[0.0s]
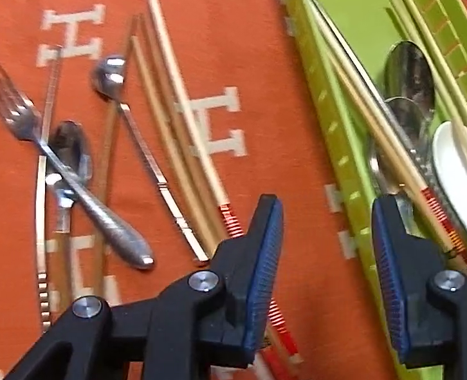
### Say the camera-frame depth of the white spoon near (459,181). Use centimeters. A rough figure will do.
Roughly 22 cm

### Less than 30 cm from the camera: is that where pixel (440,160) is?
Yes

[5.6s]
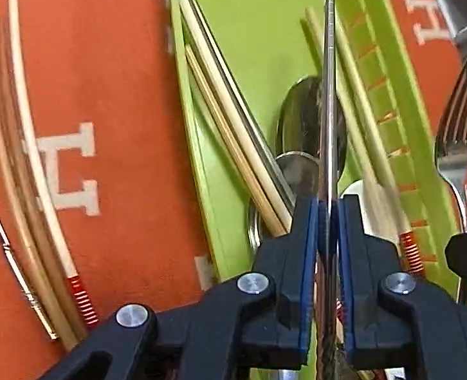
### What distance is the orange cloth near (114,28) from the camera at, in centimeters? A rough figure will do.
Roughly 20 cm

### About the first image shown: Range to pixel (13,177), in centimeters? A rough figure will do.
Roughly 22 cm

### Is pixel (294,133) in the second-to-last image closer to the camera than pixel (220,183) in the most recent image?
No

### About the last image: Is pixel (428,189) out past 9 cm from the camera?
Yes

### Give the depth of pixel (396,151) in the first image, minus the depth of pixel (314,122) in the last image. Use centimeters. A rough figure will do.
3 cm

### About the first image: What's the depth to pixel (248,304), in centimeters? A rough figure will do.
Roughly 8 cm

